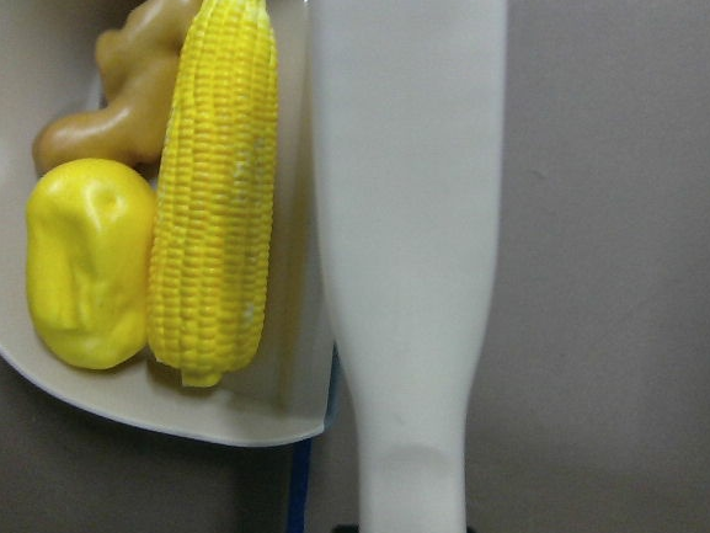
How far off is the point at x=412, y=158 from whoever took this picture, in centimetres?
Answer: 11.0 cm.
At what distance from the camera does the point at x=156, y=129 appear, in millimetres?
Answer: 254 mm.
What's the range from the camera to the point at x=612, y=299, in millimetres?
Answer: 291 mm.
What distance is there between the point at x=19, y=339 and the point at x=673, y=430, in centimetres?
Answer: 32.9 cm.
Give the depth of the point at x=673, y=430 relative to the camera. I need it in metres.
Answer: 0.294 m.
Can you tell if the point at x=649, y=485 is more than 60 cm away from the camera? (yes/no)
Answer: No.
